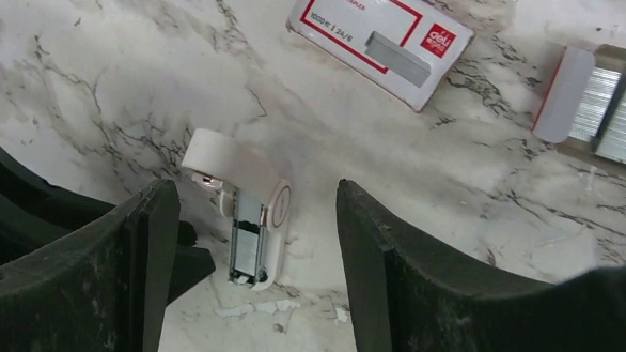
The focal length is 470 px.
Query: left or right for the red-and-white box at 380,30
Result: right
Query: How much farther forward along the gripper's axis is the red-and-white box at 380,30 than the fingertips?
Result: 67 mm
